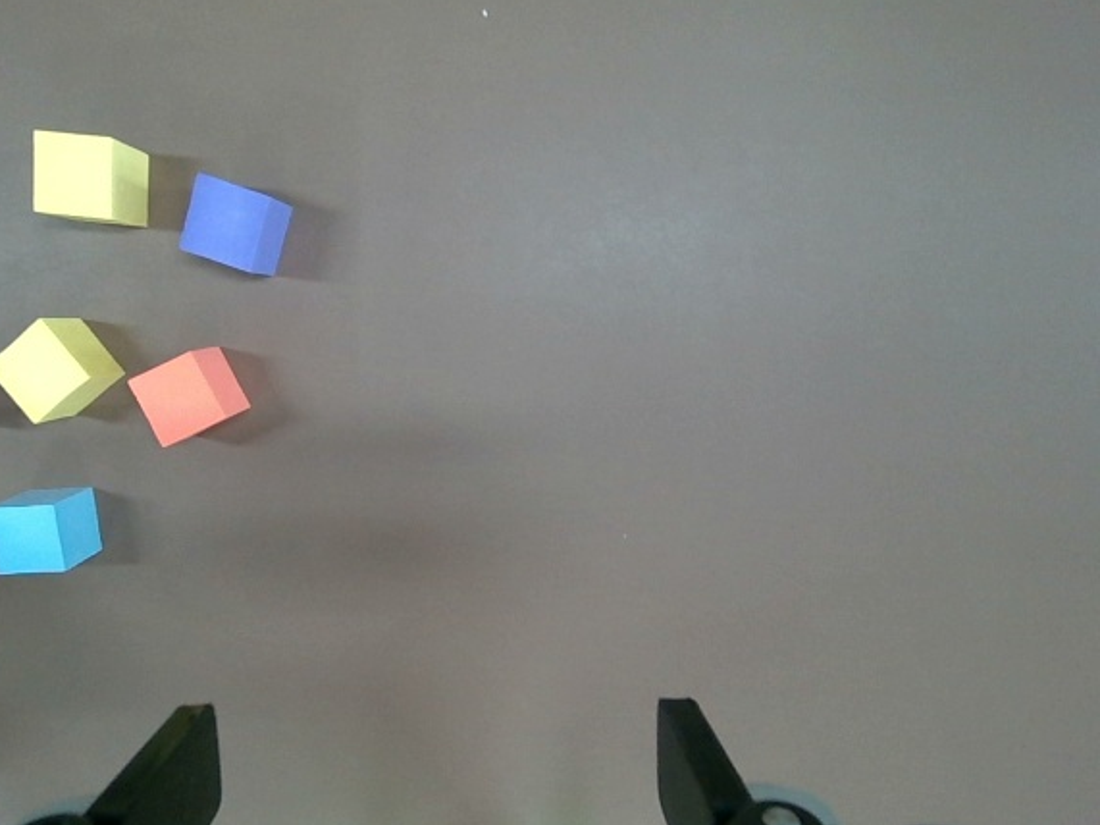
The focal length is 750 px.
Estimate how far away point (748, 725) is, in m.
0.70
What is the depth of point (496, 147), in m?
0.62
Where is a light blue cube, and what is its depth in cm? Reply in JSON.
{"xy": [41, 531], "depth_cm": 60.8}
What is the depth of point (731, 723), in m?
0.70
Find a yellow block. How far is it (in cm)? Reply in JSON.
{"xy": [91, 178], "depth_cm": 56.5}
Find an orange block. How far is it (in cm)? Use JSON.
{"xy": [189, 392], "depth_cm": 59.2}
